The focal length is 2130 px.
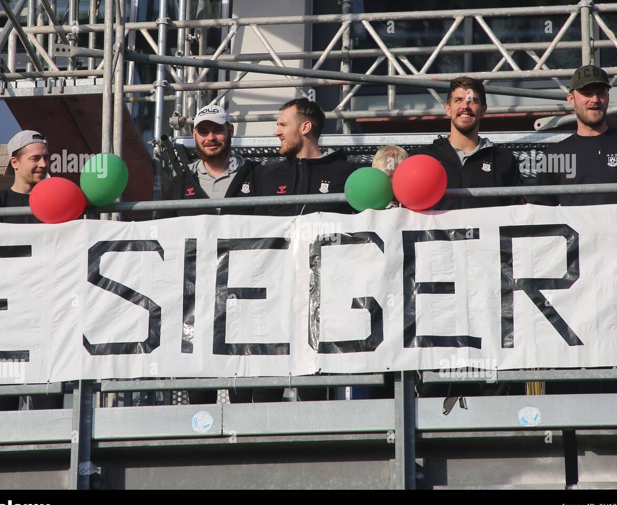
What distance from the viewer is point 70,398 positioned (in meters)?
16.1

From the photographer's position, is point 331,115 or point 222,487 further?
point 331,115

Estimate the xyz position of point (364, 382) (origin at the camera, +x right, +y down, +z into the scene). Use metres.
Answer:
(0.30, 0.71, 11.55)

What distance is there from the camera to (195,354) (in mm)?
11891

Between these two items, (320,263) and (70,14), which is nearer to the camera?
(320,263)

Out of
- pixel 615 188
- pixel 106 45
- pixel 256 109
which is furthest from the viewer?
pixel 256 109

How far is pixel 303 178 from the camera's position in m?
13.2

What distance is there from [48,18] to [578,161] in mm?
10473

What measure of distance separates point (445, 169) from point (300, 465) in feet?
7.17

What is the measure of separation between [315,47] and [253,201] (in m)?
10.4

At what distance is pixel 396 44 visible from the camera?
22.4 meters

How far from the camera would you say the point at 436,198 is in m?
11.8

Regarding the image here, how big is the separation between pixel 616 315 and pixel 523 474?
1.00m

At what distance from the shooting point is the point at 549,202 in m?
12.6

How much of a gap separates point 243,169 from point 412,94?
8601mm

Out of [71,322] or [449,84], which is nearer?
[71,322]

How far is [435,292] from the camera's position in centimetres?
1180

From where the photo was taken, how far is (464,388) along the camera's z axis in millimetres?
13465

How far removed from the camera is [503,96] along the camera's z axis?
21.6 m

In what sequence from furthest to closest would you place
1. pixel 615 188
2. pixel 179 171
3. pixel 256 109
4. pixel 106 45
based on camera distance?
pixel 256 109 → pixel 179 171 → pixel 106 45 → pixel 615 188

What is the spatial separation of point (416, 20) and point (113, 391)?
11.2 meters

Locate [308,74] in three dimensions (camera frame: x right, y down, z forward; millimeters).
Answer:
(0, -1428, 17081)

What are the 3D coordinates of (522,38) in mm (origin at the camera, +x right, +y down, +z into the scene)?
(2255, -2261, 22470)
